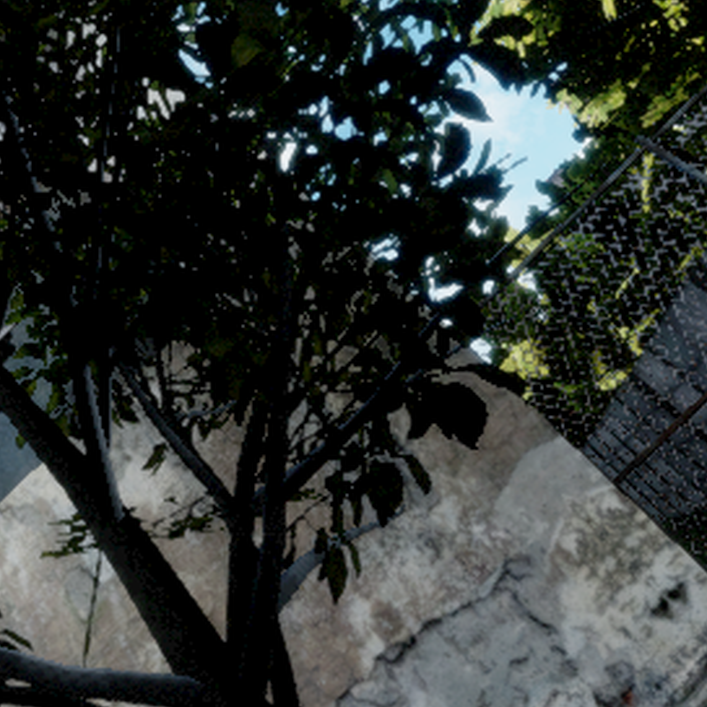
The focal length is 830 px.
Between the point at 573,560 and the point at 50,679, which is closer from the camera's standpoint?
the point at 50,679

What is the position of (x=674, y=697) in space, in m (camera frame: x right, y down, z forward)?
(1.83, 1.98, 6.11)

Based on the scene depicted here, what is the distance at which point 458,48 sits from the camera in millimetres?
2736

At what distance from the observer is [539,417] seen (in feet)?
21.4

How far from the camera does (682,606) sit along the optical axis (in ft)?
20.3

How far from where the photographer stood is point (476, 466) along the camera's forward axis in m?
6.53

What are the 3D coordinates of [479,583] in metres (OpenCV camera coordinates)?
(0.76, 1.47, 6.38)

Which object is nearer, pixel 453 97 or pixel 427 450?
pixel 453 97

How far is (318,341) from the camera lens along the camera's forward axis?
465 cm

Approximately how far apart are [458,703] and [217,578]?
70.6 inches

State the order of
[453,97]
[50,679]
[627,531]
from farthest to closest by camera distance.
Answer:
1. [627,531]
2. [50,679]
3. [453,97]

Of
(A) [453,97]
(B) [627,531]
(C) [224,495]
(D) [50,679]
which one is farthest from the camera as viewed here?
(B) [627,531]

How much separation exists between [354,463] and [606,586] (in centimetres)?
269

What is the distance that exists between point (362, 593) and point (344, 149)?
4280 millimetres

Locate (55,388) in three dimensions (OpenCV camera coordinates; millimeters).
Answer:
(-1911, 226, 5211)

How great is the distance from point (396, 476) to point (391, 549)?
222 centimetres

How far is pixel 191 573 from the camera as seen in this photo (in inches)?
262

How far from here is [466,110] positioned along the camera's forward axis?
2837mm

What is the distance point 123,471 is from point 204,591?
1.11 m

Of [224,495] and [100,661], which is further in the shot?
[100,661]

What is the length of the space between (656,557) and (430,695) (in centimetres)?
172

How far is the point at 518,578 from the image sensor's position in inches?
250

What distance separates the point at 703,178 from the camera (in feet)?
22.7
